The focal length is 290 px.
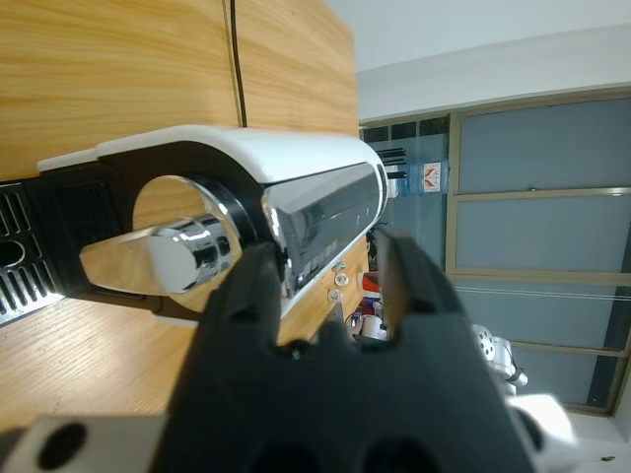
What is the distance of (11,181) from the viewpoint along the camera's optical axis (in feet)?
0.583

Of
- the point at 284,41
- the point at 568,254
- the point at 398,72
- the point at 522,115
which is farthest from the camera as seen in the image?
the point at 568,254

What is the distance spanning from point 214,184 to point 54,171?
125mm

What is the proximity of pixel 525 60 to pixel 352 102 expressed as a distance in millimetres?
767

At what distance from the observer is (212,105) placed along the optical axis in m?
0.369

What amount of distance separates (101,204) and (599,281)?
2.233 m

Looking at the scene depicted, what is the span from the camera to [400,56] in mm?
1288

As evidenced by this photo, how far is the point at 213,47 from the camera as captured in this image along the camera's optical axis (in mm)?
365

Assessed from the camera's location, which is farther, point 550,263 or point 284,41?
point 550,263

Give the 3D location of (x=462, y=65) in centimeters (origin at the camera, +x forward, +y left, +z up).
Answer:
(120.1, -58.2, 78.4)

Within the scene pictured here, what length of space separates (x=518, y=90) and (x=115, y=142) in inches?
56.78

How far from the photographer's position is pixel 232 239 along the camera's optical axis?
0.124 meters

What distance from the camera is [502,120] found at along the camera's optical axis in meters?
1.452

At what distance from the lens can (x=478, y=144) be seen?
1520 mm

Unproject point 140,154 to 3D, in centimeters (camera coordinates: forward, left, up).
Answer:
(13.7, 8.5, 4.8)

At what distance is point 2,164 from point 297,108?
478mm

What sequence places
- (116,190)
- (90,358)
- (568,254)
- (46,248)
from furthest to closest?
(568,254) > (90,358) > (46,248) > (116,190)

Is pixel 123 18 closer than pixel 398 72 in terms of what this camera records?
Yes

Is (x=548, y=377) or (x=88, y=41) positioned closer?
(x=88, y=41)

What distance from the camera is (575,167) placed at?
1424 mm

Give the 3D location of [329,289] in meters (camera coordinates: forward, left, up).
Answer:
(0.737, -0.020, -0.085)

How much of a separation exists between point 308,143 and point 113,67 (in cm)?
22.1

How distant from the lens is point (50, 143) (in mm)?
216
